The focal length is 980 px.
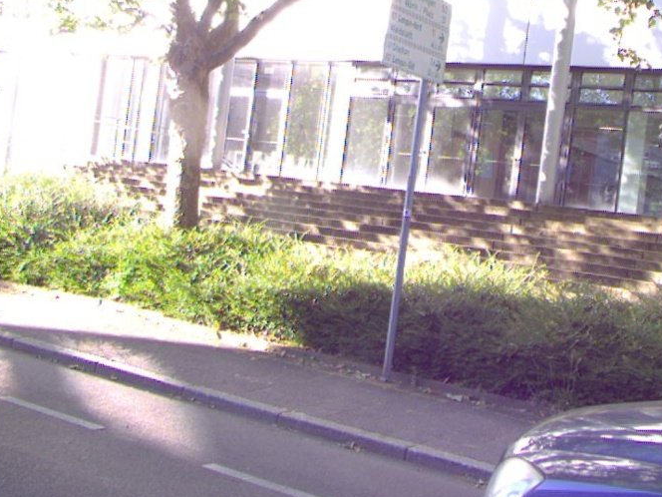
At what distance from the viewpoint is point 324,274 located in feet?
35.0

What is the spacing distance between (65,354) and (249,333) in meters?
2.17

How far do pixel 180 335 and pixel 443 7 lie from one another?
4302 millimetres

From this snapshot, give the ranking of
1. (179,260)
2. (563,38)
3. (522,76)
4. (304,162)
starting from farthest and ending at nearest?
(304,162), (522,76), (563,38), (179,260)

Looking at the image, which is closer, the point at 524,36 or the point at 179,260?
the point at 179,260

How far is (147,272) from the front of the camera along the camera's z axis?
11462mm

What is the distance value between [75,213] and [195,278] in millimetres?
3001

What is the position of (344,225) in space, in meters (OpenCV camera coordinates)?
(0.28, -0.42, 18.53)

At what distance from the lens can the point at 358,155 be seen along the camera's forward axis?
26.4 meters

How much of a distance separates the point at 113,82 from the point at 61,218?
61.8ft

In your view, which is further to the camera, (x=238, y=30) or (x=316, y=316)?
(x=238, y=30)

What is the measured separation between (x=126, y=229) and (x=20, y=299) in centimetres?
209

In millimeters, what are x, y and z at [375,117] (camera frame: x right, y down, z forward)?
(1234, -3404, 26400)

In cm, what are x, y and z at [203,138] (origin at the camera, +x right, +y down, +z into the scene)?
(-152, -128, 1196)

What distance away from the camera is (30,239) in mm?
12676

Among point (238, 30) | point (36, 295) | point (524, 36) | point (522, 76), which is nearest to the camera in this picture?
point (36, 295)

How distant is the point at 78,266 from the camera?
12.1m

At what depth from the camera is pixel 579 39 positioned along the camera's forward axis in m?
21.9

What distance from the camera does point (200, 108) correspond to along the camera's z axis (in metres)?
11.9

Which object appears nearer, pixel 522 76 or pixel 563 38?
pixel 563 38

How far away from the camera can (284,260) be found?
10.9 m

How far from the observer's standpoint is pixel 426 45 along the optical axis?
8.98m

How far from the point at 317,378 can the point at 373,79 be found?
17852 millimetres
